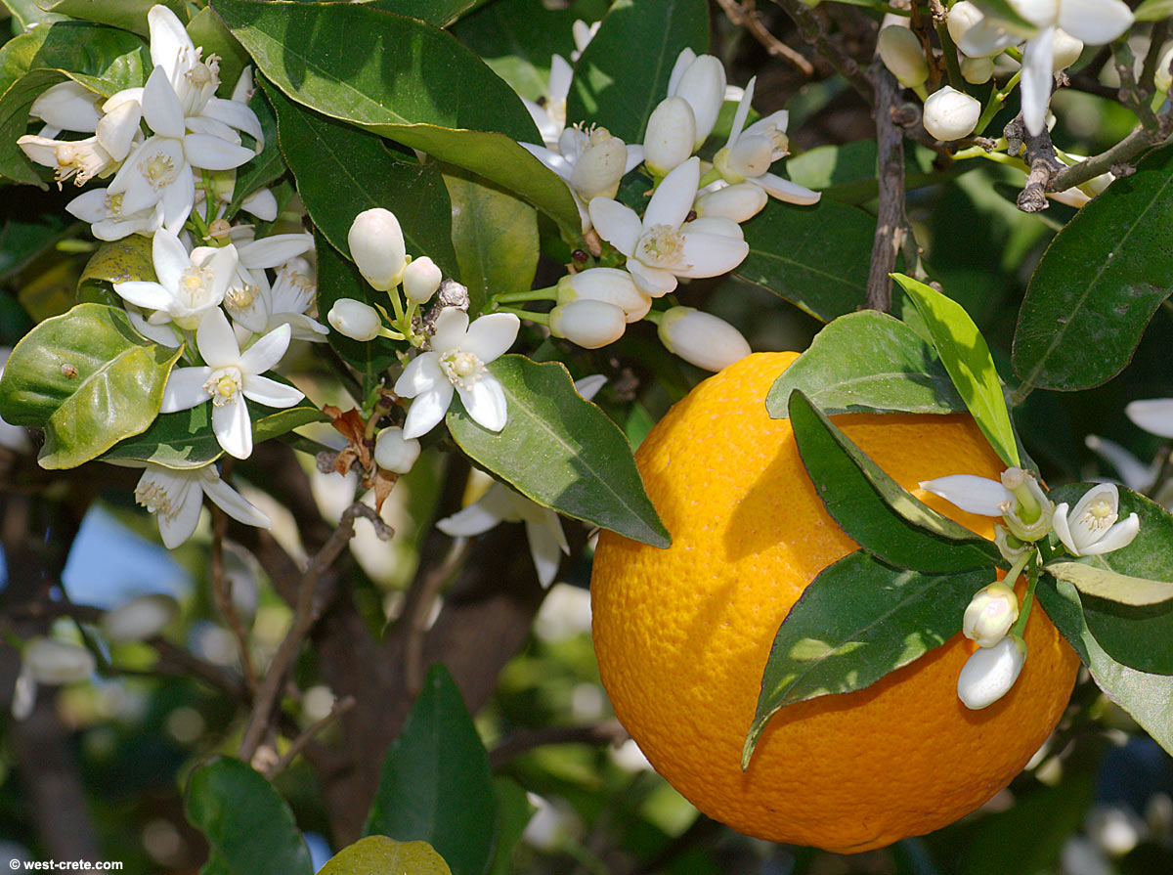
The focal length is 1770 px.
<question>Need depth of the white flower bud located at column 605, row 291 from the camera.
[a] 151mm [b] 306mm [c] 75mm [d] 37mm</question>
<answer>[b] 306mm</answer>
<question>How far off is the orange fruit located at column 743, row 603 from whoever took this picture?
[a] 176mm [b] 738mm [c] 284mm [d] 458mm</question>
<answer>[c] 284mm</answer>
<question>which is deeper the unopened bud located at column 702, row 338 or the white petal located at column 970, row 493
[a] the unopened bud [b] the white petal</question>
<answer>[a] the unopened bud</answer>
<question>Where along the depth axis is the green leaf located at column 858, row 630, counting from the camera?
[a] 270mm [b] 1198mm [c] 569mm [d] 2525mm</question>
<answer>[a] 270mm</answer>
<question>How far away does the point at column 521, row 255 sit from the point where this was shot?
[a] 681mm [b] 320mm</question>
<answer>[b] 320mm</answer>
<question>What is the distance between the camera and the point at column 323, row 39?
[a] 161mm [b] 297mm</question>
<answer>[b] 297mm</answer>
